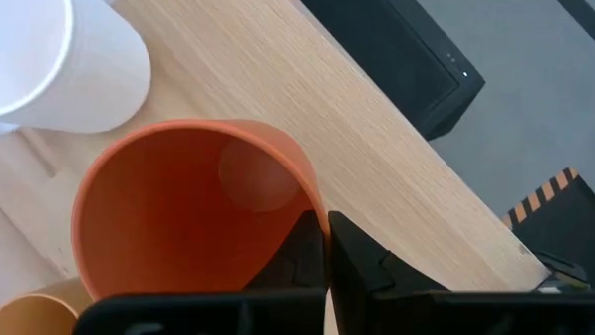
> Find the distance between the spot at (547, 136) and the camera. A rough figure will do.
It's 117 cm away.
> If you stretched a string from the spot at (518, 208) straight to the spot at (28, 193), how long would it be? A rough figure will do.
Around 140 cm.
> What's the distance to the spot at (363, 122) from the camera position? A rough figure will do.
Roughly 23 cm from the viewpoint.
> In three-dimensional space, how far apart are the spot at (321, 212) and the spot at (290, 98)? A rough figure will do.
About 16 cm apart.
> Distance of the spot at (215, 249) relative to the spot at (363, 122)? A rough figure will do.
About 14 cm apart.
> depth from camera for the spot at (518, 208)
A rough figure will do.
About 118 cm.
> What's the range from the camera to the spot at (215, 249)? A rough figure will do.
Close to 15 cm.
